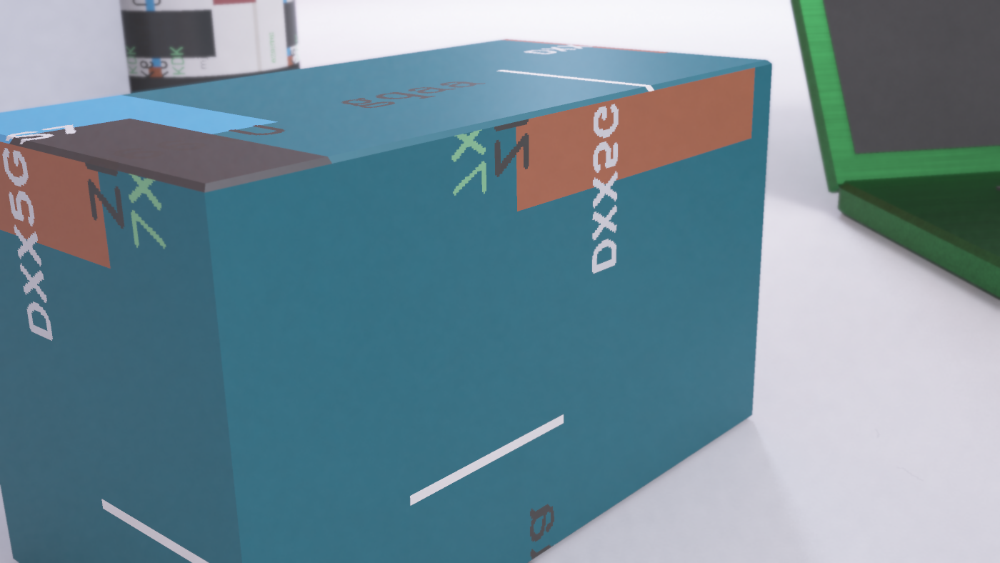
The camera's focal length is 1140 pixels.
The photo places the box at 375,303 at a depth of 6.1 in.
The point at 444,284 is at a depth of 6.5 in.
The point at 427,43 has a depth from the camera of 36.8 in.
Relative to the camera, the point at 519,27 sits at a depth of 41.3 in.
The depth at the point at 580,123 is 7.2 in.
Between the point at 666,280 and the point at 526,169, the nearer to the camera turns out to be the point at 526,169.
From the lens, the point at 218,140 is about 6.1 in away.
